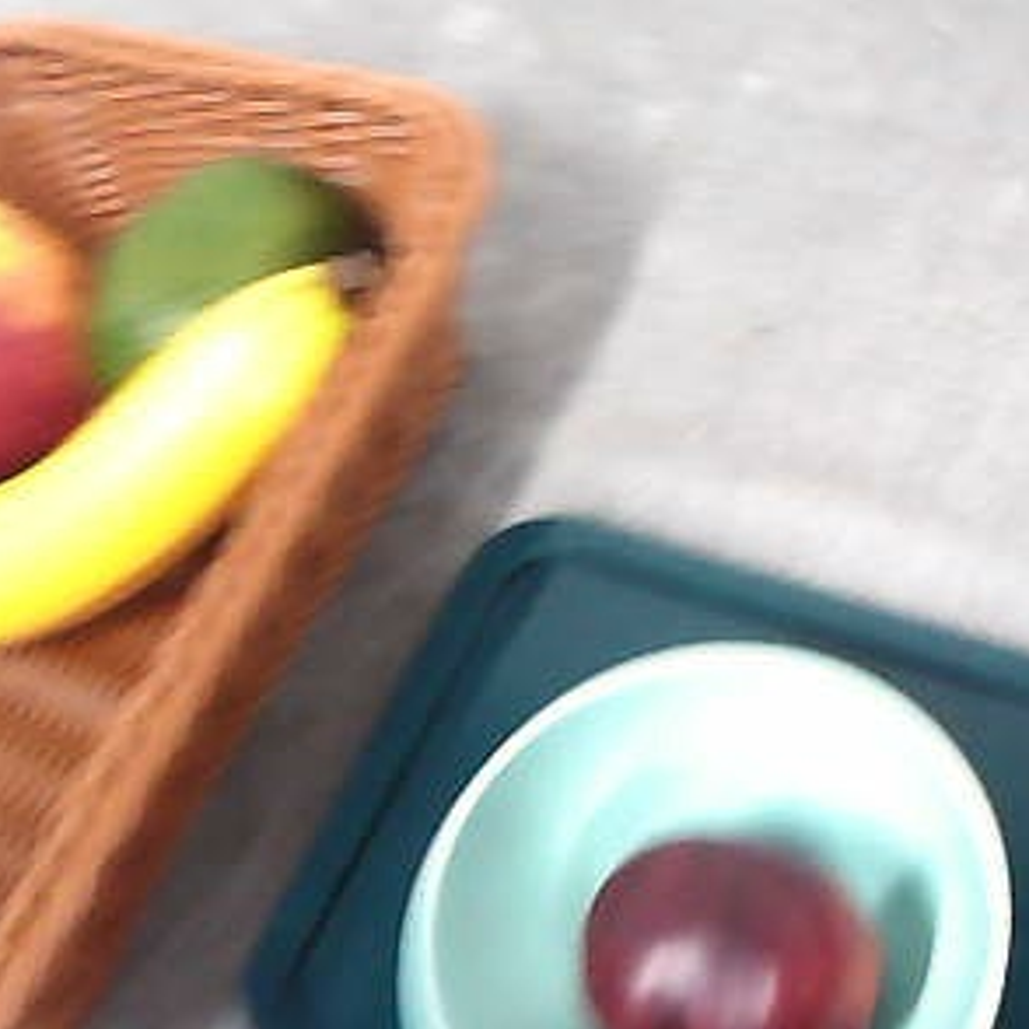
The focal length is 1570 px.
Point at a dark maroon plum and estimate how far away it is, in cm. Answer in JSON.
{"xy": [733, 964], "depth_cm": 30.5}
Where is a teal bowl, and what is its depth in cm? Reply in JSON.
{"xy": [505, 890], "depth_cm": 34.0}
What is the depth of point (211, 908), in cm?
40.2
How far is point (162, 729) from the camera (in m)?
0.35
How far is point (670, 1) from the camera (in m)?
0.49
